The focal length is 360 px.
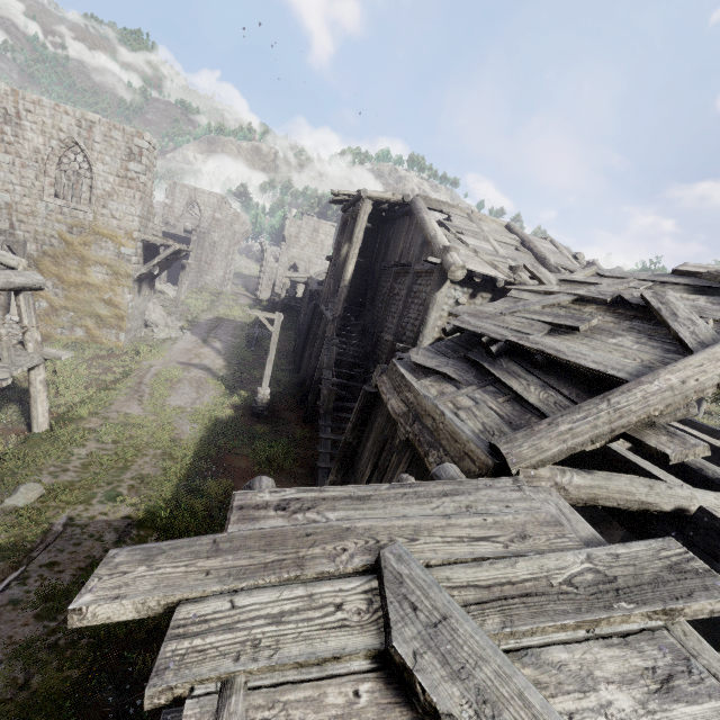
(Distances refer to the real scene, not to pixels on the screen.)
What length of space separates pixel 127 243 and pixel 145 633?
1875 centimetres

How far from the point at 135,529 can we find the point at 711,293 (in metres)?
12.4

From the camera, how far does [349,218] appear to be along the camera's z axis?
17.6 meters

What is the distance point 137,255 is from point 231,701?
22.9 m

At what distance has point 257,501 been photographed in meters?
2.96

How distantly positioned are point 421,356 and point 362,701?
6.01 metres

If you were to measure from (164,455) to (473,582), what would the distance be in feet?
39.3

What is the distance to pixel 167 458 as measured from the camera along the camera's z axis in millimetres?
11602

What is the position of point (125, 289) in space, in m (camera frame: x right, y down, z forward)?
(-12.75, -3.82, 19.56)

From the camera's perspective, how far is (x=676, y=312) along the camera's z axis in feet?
16.9

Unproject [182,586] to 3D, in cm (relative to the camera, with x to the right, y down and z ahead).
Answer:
(-105, 135, 214)

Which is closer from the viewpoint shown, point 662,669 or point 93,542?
point 662,669

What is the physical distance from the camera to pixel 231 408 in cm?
1659

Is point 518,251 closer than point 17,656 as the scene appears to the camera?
No

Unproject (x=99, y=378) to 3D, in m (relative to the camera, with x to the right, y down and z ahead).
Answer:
(-11.93, 0.85, 16.48)

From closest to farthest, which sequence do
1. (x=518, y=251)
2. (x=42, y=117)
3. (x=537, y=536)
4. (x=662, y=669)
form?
(x=662, y=669)
(x=537, y=536)
(x=518, y=251)
(x=42, y=117)

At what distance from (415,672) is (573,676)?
32.9 inches

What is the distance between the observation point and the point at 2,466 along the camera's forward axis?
9500mm

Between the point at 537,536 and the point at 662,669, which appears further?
the point at 537,536

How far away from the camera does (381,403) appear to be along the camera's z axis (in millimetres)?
7777

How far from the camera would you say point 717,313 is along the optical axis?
16.5 ft

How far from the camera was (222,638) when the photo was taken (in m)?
1.84

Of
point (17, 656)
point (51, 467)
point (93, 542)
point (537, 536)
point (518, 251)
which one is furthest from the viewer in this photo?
point (518, 251)
